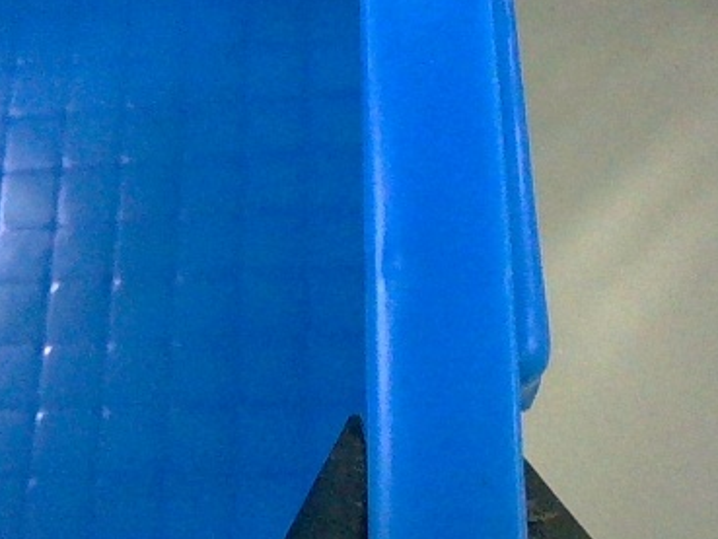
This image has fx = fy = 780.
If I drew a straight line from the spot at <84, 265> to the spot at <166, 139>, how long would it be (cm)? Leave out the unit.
5.0
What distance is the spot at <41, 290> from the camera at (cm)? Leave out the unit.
25.2
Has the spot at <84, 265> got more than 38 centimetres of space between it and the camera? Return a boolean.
false
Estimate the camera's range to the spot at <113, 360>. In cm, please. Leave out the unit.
24.3
